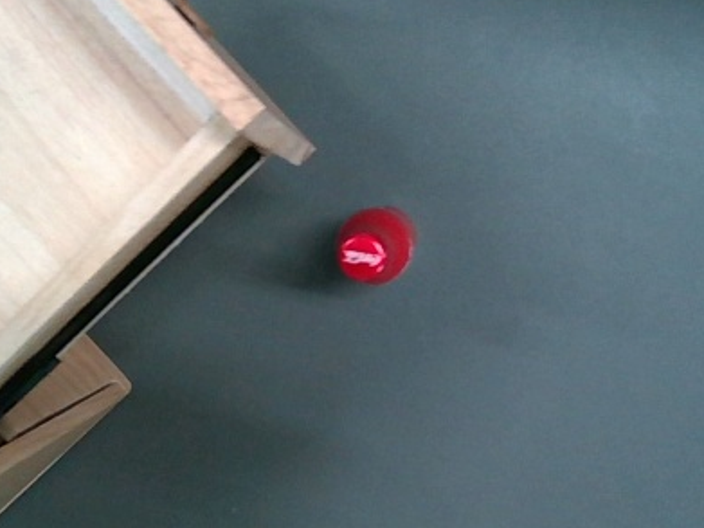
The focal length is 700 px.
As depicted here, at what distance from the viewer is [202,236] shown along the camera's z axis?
60.6 centimetres

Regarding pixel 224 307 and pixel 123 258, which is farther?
pixel 224 307

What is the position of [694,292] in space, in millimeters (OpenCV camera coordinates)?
(281, 24, 570)

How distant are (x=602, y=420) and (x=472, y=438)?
0.366ft

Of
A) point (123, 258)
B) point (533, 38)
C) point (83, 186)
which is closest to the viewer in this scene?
point (123, 258)

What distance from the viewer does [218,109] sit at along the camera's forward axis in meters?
0.282

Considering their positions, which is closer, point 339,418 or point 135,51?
point 135,51

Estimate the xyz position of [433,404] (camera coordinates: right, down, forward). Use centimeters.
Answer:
(7.1, 12.3, 60.1)

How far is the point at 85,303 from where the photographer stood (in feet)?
1.125

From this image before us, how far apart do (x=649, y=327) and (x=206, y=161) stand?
0.420 meters

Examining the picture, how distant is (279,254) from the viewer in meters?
0.601

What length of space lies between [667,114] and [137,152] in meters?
0.415

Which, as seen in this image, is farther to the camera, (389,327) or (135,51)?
(389,327)

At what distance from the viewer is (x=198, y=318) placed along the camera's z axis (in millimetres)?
614

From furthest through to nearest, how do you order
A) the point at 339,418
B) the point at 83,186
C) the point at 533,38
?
the point at 339,418 > the point at 533,38 > the point at 83,186

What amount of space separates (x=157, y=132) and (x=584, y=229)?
364mm

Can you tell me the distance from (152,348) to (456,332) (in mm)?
272

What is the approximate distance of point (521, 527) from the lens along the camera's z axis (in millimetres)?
603

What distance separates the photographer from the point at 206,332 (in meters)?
0.614

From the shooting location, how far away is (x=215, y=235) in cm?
60.5

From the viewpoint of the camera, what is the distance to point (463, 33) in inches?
22.36

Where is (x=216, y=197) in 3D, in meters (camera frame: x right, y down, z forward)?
(-0.070, -0.034, 0.362)

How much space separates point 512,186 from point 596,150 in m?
0.072
